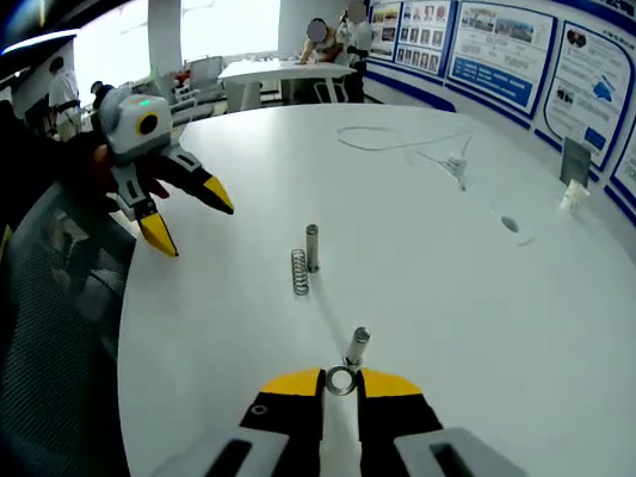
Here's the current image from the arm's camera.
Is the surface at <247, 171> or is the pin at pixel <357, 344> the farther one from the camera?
surface at <247, 171>
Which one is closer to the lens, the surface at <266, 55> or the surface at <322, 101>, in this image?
surface at <322, 101>
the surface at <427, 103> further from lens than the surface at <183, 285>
Yes
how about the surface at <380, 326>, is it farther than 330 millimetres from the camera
No
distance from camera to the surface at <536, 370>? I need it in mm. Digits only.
169
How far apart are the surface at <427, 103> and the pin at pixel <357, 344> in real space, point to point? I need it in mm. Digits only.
3219
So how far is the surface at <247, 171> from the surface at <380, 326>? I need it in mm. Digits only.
341
